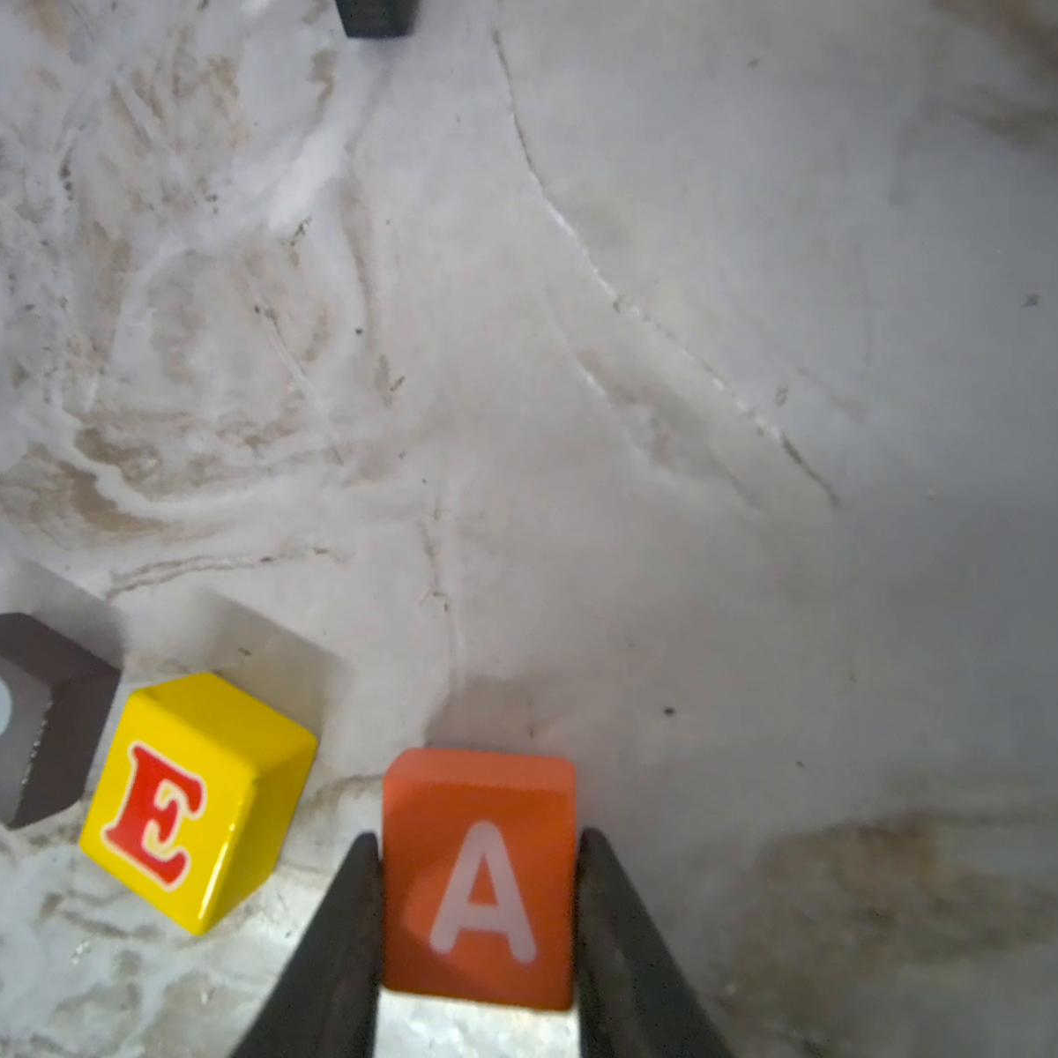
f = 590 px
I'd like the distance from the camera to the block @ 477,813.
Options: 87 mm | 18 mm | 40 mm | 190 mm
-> 87 mm
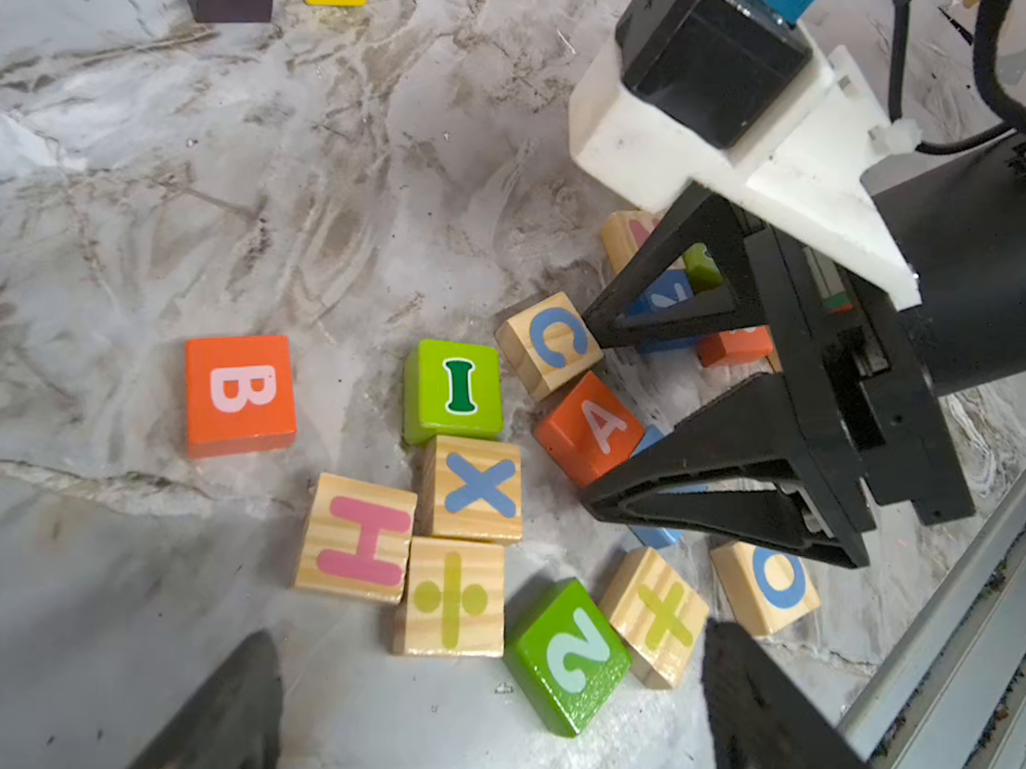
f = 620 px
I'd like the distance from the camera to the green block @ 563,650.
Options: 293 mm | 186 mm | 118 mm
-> 186 mm
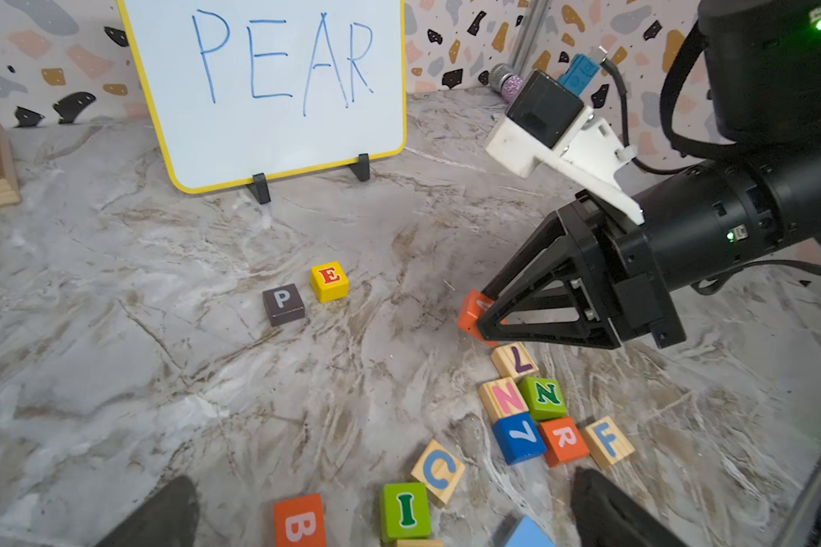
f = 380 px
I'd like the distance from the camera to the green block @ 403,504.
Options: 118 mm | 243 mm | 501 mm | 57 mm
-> 243 mm
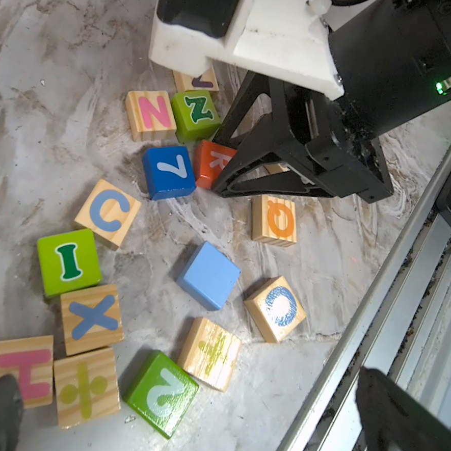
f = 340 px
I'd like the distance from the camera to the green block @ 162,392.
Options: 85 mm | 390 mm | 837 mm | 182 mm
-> 182 mm
